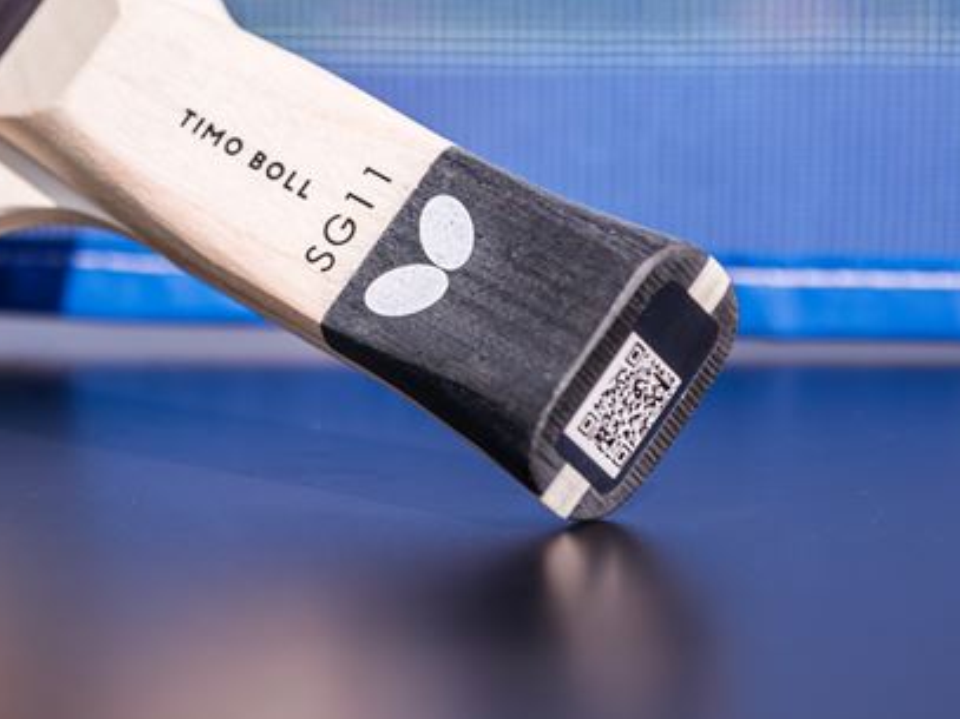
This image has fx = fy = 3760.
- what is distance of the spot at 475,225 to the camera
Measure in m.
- 0.486 m
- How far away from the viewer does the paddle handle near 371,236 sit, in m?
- 0.490 m
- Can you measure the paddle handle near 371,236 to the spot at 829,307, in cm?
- 12.6 cm
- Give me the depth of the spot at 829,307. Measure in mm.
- 584 mm
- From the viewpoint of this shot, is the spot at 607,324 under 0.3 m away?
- no
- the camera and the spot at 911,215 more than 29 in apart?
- no
